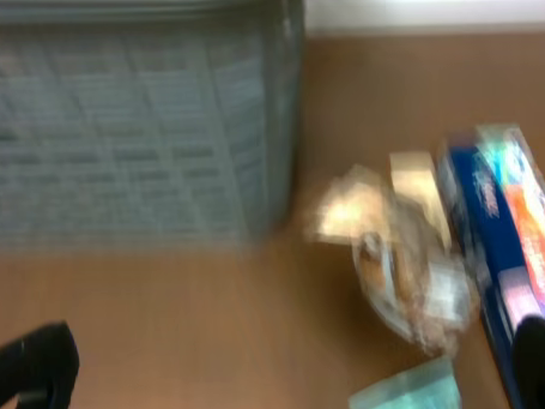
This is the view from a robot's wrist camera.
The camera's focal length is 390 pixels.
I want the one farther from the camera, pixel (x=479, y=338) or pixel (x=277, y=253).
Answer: pixel (x=277, y=253)
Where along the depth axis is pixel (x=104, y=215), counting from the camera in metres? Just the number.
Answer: 0.365
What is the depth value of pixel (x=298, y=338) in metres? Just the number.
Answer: 0.335
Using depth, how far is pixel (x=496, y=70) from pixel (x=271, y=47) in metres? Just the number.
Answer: 0.426
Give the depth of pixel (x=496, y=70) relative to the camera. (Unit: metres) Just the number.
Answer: 0.503
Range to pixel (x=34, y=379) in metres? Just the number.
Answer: 0.083
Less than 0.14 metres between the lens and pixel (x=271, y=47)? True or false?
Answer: false
